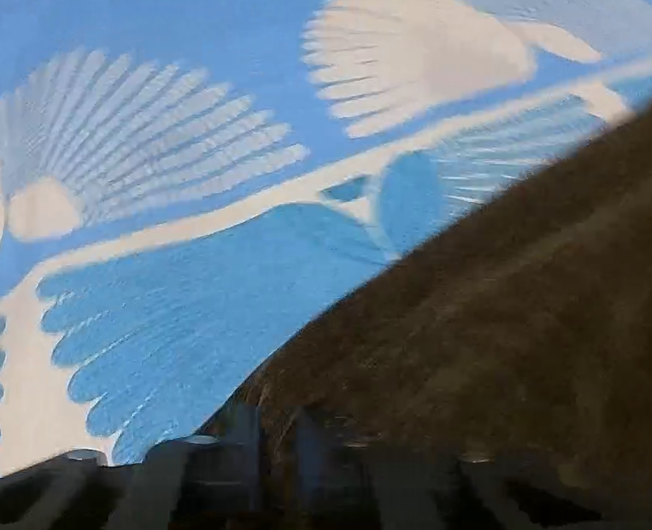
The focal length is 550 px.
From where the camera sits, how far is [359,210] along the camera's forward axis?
20.8 centimetres

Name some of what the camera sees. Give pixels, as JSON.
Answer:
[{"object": "pants", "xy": [626, 292]}]

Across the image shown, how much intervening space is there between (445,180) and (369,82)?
70 millimetres

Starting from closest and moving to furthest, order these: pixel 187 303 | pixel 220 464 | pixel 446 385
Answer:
pixel 220 464, pixel 446 385, pixel 187 303

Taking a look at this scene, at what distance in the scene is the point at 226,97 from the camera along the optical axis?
0.818 feet

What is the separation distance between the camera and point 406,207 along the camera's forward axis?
0.208 m

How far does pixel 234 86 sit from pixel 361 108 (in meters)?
0.064

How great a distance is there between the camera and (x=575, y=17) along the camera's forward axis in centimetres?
28.6

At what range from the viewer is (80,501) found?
0.075 m

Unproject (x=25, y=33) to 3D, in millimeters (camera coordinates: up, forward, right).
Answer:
(165, 314, -206)

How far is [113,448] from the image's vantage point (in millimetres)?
158

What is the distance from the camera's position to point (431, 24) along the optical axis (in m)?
0.279

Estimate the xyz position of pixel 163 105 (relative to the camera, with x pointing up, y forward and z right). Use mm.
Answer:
(78, 250, -78)

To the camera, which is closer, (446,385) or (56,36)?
(446,385)

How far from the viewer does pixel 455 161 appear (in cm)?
22.0

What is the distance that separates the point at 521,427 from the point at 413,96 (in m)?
0.158

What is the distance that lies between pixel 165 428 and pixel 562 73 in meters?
0.248

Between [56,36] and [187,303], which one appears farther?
[56,36]
